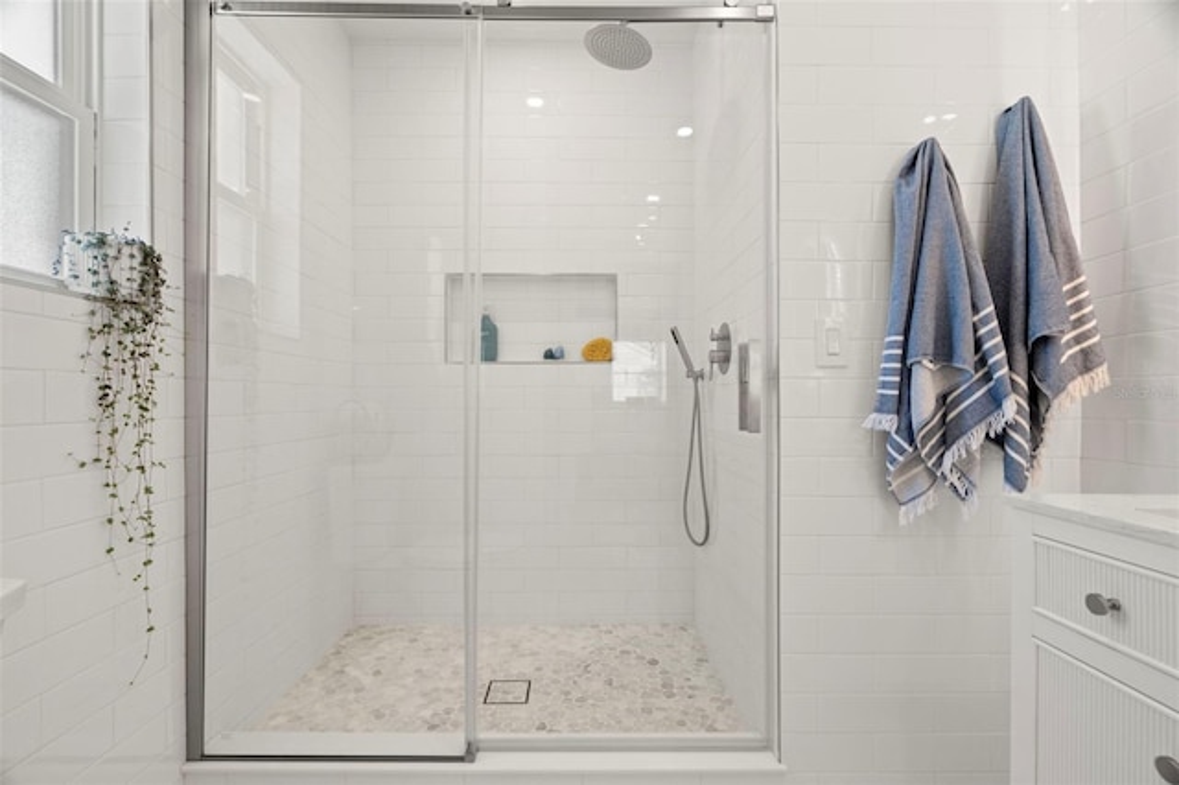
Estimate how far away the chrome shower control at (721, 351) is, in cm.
188.3
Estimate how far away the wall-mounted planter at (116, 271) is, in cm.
139.3
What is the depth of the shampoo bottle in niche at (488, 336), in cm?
183.7
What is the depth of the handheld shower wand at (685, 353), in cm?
190.5
